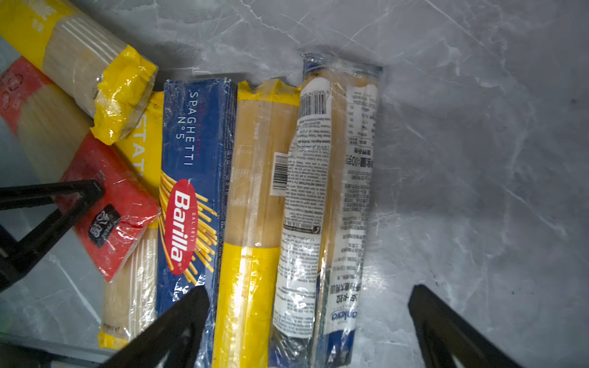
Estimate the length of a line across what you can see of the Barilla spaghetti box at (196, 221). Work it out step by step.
Real span ≈ 6.5 cm
Edge pixels: (159, 220), (224, 223)
Apparent span = √((224 − 159)² + (223 − 220)²) = 65 px
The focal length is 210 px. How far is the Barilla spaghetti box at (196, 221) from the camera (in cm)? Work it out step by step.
Distance = focal length × real span ÷ apparent span = 210 × 6.5 ÷ 65 = 21.0 cm
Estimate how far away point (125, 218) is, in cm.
19.3
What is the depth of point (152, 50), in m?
0.25
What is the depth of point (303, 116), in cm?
18.1
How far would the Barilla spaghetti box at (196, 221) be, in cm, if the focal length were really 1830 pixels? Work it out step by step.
Distance = focal length × real span ÷ apparent span = 1830 × 6.5 ÷ 65 = 183.0 cm
